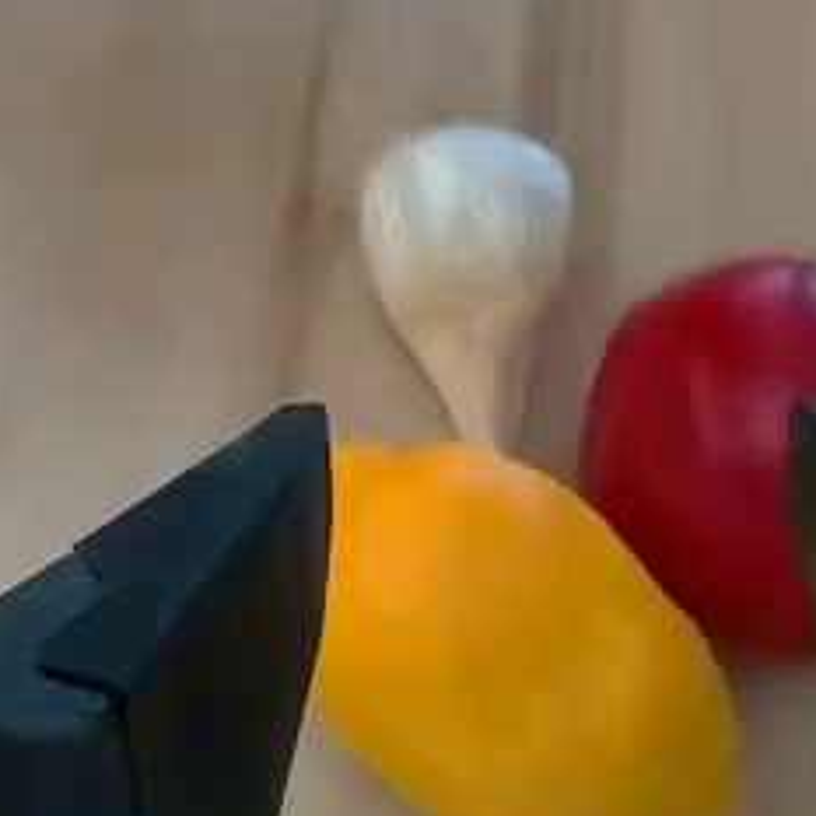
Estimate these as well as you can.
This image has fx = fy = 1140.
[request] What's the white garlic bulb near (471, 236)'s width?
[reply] 3.6cm.
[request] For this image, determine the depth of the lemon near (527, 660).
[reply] 15.5cm.
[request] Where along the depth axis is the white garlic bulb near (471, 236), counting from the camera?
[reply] 20.2cm.
